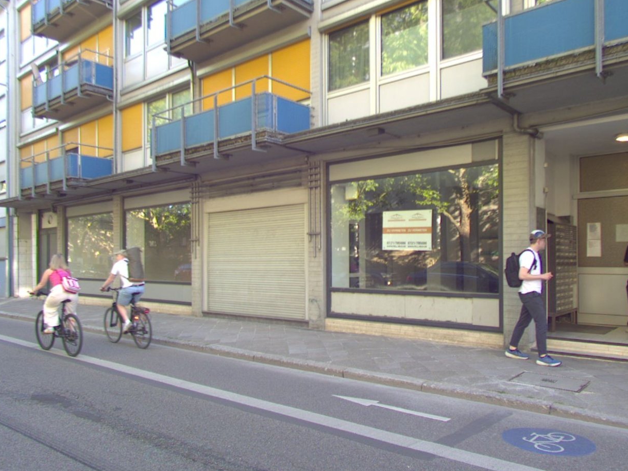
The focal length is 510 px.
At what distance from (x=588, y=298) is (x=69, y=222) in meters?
16.5

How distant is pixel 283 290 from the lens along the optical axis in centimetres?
1125

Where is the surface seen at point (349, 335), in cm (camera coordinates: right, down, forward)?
(67, 186, 977)

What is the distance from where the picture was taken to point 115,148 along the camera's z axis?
15.8m

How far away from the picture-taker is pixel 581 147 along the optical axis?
9.40m

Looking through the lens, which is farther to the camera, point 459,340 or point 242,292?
point 242,292

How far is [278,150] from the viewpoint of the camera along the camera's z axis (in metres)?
10.3

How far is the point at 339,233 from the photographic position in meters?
10.7

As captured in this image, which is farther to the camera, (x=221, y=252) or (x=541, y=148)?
(x=221, y=252)

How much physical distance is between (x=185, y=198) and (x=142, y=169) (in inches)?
50.7

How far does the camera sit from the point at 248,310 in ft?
39.2

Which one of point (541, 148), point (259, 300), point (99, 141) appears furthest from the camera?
point (99, 141)

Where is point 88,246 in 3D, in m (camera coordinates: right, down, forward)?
(-8.38, 0.39, 18.83)

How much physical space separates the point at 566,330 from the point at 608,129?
10.4 feet

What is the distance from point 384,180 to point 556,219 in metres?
3.12

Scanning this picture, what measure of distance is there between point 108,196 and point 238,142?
24.5 ft

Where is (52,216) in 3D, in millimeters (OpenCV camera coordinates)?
(-9763, -671, 18944)

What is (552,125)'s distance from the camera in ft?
26.2

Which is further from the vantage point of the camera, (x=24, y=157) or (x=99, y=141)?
(x=24, y=157)

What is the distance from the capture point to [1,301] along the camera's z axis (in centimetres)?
2031

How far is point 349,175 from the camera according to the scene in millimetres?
10146

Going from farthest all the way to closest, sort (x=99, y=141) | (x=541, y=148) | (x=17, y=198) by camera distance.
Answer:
(x=17, y=198) → (x=99, y=141) → (x=541, y=148)

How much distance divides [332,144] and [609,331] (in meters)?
5.68
